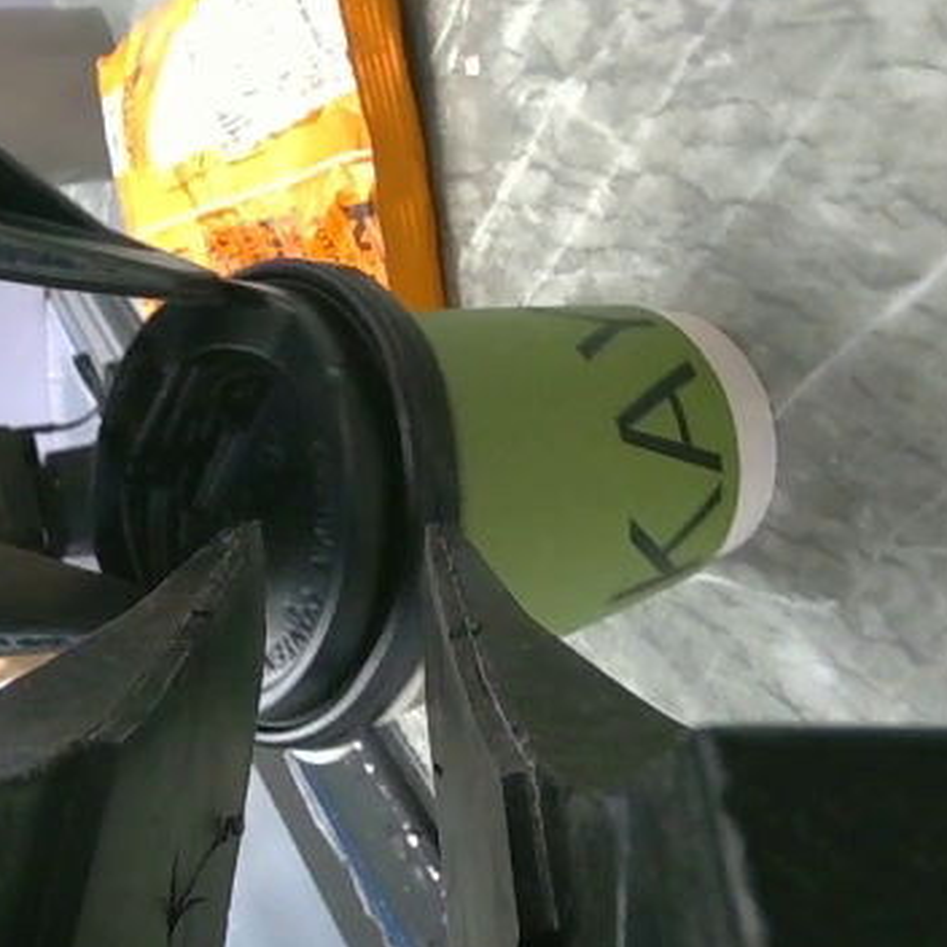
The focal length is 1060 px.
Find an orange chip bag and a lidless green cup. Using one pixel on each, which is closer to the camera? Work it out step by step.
Orange chip bag: pixel (262, 122), depth: about 37.0 cm
Lidless green cup: pixel (614, 426), depth: about 19.2 cm
Depths: 19.2 < 37.0
Closer to the camera: lidless green cup
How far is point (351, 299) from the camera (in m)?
0.17
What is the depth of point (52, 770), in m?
0.06
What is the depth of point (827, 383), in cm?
21.6
